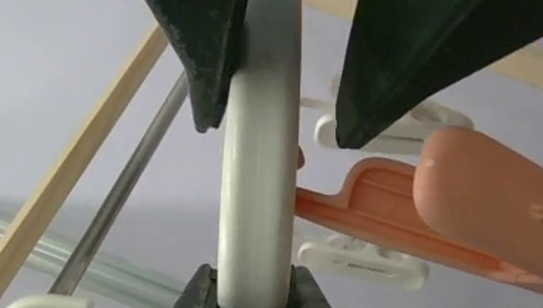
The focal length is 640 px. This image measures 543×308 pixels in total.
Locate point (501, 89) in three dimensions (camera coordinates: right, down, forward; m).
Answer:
(0.187, -0.052, 0.528)

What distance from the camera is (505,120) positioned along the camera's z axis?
53.9 cm

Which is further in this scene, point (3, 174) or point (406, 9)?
point (3, 174)

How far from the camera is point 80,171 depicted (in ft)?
1.085

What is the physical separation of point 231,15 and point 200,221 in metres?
0.561

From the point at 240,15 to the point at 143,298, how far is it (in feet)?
1.991

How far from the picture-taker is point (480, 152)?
4.20 inches

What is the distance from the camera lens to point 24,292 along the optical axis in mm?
653

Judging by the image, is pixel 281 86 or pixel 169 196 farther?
pixel 169 196

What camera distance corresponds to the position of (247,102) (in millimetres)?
116

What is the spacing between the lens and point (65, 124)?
0.636 meters

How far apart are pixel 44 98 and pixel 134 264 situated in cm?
20.0

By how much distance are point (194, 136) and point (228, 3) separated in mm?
516

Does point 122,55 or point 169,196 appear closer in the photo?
point 122,55

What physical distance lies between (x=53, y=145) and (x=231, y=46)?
58.5 cm

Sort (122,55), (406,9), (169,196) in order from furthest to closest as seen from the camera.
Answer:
(169,196), (122,55), (406,9)

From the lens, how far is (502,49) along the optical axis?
104 millimetres

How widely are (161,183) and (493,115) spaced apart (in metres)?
0.319

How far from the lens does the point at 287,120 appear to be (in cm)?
11.7

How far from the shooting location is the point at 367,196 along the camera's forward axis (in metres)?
0.118

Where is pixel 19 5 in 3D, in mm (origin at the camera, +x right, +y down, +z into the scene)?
(-233, -137, 592)

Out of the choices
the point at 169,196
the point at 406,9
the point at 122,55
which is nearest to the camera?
the point at 406,9

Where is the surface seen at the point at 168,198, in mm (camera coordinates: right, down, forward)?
(-105, 46, 644)
